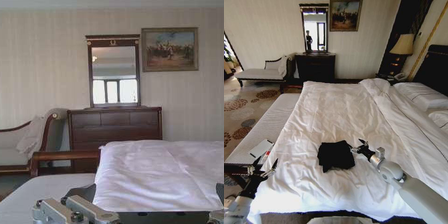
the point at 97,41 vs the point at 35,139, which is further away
the point at 97,41
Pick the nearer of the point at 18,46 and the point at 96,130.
the point at 96,130
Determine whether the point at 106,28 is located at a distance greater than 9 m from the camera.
no
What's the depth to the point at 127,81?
3.72 m
